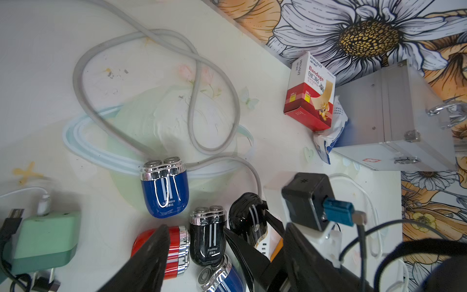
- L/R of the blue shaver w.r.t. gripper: Left.
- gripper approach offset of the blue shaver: 95 millimeters.
